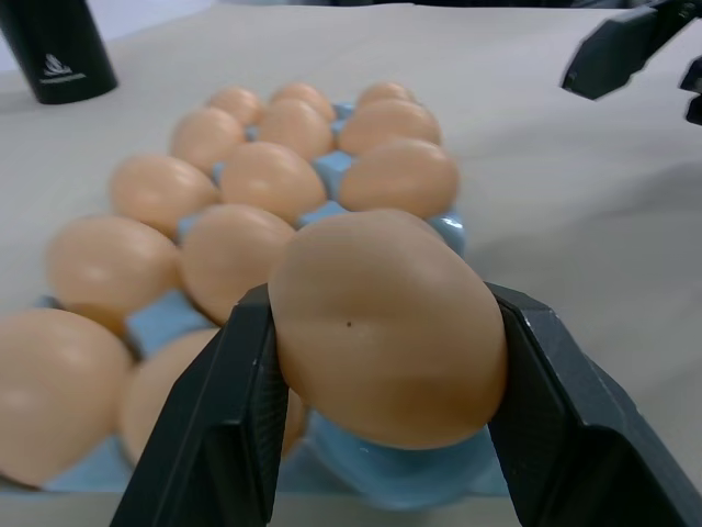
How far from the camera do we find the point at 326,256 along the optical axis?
0.251 ft

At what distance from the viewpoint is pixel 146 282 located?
5.36 inches

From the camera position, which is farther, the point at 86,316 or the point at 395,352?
the point at 86,316

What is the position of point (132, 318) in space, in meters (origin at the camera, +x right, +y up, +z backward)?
(-0.068, -0.017, -0.133)

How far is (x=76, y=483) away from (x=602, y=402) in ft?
0.39

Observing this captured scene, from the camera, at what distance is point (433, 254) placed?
0.08 meters

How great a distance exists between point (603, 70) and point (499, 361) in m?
0.15

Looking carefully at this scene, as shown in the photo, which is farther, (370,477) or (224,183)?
(224,183)

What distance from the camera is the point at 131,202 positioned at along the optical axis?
0.538 ft

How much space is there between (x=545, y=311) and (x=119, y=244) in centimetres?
12.6

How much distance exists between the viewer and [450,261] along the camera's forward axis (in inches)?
3.06

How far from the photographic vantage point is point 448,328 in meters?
0.07

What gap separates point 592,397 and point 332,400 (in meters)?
0.04

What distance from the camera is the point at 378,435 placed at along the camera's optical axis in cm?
7.3

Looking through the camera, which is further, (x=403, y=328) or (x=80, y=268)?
(x=80, y=268)

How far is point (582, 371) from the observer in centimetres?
6.4

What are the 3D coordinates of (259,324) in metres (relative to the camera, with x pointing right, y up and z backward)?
(-0.015, -0.010, -0.073)

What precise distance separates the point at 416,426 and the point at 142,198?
13.9cm

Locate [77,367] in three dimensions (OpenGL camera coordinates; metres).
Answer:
(-0.071, -0.026, -0.110)

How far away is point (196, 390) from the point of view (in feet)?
0.21

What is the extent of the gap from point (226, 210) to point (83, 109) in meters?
0.34
